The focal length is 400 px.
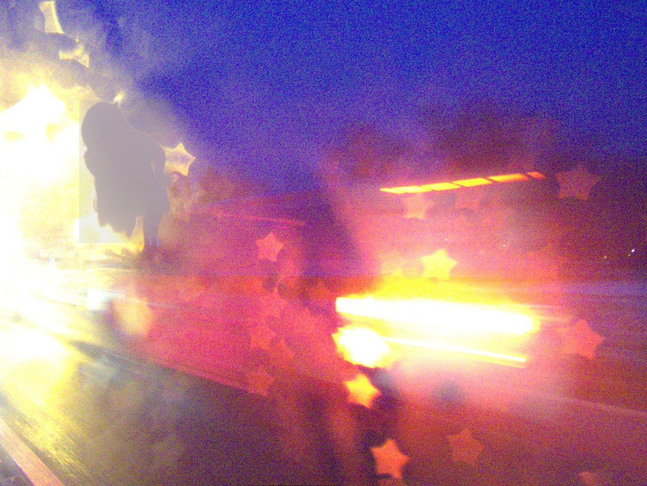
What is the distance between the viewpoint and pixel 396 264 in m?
2.49

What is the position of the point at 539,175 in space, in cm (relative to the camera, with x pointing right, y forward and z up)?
(109, 212, 33)

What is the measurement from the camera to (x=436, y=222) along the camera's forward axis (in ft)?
8.02

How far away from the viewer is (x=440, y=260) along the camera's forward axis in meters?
2.38

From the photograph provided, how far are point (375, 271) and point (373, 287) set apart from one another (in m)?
0.10

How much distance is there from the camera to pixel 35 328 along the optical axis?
9.44m

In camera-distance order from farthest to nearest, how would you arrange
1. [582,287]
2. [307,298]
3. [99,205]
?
[99,205]
[307,298]
[582,287]

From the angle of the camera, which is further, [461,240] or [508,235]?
[461,240]

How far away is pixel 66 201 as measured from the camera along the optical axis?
63523 mm

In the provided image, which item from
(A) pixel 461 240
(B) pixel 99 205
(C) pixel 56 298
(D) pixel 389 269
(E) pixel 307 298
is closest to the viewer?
(A) pixel 461 240

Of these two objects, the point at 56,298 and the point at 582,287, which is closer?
the point at 582,287

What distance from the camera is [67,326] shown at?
9669mm

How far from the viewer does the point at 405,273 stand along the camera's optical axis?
8.19ft

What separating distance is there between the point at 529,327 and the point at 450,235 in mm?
630

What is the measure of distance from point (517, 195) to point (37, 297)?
770 inches

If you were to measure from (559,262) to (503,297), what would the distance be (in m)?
0.30

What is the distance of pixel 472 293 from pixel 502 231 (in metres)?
0.36

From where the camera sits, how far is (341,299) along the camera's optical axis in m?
2.75

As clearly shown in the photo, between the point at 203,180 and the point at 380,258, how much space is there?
8008cm

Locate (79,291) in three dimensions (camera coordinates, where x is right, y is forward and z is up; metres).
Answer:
(-11.94, 19.03, -2.31)

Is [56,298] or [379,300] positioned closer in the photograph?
[379,300]

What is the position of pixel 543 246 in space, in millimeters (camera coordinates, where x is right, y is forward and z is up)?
(1102, 2096, -17)

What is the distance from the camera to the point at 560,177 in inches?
79.6
